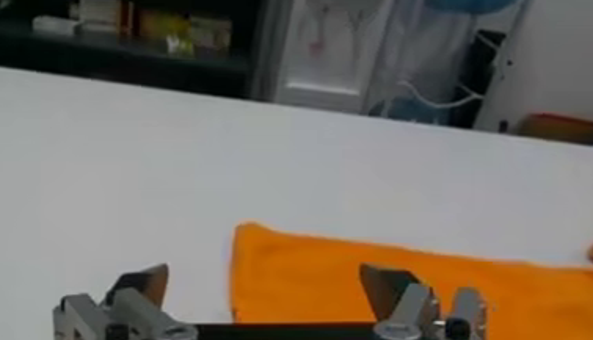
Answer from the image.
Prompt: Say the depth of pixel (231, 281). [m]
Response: Roughly 0.346 m.

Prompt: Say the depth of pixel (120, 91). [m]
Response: Roughly 0.556 m.

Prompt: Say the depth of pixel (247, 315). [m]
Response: Roughly 0.322 m.

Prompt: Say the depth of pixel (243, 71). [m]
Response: Roughly 1.649 m.

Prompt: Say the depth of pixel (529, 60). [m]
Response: Roughly 2.125 m.

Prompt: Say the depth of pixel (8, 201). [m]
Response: Roughly 0.362 m.

